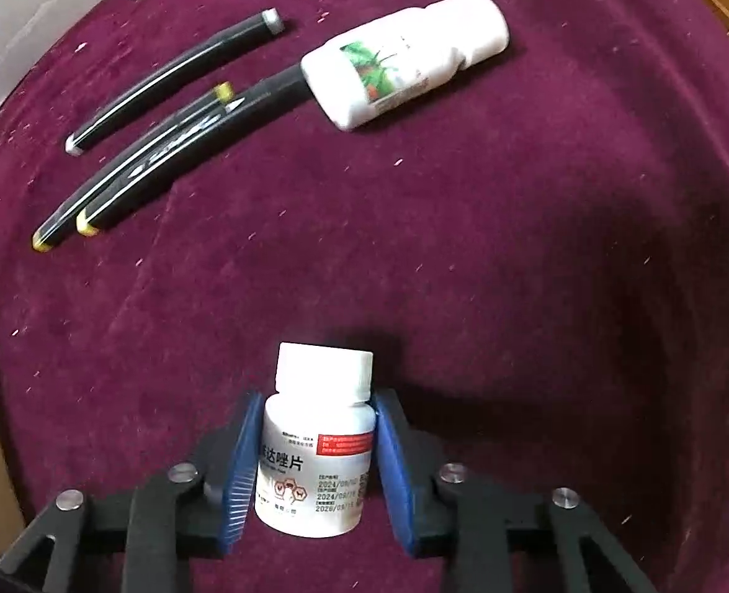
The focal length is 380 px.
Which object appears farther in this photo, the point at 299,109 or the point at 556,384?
the point at 299,109

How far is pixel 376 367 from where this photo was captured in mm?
129

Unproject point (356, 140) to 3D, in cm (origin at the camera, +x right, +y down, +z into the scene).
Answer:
(-0.2, -6.1, 14.1)

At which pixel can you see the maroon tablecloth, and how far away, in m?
(551, 271), 0.122 m

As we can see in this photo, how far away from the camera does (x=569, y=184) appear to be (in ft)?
0.406

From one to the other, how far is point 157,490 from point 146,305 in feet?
0.358

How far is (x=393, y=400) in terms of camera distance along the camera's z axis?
4.37 inches

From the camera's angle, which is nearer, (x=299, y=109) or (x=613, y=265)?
(x=613, y=265)

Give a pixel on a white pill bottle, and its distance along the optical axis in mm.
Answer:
(316, 457), 95 mm

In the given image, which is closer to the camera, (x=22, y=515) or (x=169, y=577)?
(x=169, y=577)

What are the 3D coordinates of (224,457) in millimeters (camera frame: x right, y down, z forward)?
(-32, 38, 80)

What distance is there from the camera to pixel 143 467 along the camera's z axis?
14.0 centimetres

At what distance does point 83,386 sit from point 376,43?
0.668 ft

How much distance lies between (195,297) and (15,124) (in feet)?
0.969

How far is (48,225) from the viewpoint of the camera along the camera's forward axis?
0.156 metres

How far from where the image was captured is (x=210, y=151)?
0.492ft

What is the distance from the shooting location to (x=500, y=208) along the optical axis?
12.8 cm

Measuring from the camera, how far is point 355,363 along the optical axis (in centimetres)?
10.5

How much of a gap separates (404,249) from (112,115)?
17.4 centimetres
